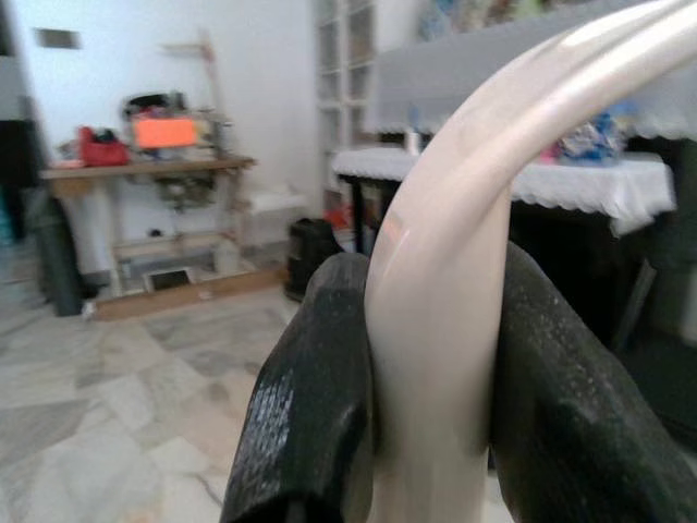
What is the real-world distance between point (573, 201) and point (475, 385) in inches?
50.19

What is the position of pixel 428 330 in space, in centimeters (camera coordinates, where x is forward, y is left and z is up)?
(6.3, -1.1, -1.1)

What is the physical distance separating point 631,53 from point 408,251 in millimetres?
48

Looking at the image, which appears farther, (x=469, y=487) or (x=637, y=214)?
(x=637, y=214)

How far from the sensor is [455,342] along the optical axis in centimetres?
6.3

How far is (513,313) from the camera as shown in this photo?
6.6 cm

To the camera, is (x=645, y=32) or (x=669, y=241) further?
(x=669, y=241)

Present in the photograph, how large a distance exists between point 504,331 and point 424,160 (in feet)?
0.093

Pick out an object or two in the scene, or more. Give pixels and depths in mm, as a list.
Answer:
- dustpan handle [457,284]: 61 mm

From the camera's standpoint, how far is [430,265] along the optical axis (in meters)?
0.060

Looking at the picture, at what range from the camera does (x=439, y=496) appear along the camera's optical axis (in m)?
0.076

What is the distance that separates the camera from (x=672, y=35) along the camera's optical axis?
0.075 metres

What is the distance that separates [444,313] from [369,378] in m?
0.014

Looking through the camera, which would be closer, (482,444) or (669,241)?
(482,444)

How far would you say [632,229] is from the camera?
1.132 m

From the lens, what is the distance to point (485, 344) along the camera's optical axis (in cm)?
6.5

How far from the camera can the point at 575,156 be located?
1.230 meters

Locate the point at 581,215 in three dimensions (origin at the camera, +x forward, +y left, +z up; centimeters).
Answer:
(118.4, -62.0, 10.8)
